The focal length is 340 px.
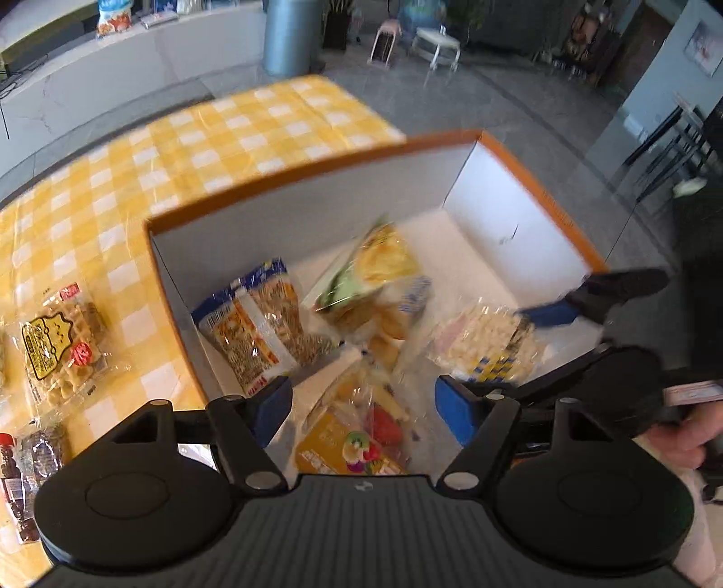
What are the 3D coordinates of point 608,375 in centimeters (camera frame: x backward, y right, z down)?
(-11.9, 11.0, 3.2)

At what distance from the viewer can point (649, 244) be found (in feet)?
4.243

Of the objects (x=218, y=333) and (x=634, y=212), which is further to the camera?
(x=634, y=212)

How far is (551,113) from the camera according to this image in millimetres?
1693

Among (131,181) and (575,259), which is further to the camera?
(131,181)

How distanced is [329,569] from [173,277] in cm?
20.6

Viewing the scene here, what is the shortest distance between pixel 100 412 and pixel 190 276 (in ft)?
0.436

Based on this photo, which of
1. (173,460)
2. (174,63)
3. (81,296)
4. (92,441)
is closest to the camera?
(173,460)

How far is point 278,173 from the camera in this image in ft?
0.605

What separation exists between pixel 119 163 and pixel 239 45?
122.4 cm

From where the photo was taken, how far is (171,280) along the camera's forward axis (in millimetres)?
196

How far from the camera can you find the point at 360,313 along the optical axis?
23.4 centimetres

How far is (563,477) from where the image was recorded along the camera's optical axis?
5.4 centimetres

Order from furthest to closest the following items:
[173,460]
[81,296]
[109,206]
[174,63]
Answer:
1. [174,63]
2. [109,206]
3. [81,296]
4. [173,460]

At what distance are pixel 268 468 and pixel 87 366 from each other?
222 millimetres

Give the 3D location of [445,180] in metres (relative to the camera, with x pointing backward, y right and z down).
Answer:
(-0.314, 0.082, -0.124)

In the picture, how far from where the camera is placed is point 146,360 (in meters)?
0.219

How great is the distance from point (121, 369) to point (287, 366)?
5.56 inches

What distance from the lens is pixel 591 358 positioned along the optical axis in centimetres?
13.7

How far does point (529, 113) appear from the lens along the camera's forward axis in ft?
5.111

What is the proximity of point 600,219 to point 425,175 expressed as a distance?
55.09 inches

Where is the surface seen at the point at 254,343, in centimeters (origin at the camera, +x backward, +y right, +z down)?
(-20.6, -6.9, 2.5)

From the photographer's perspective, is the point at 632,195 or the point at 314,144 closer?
the point at 314,144
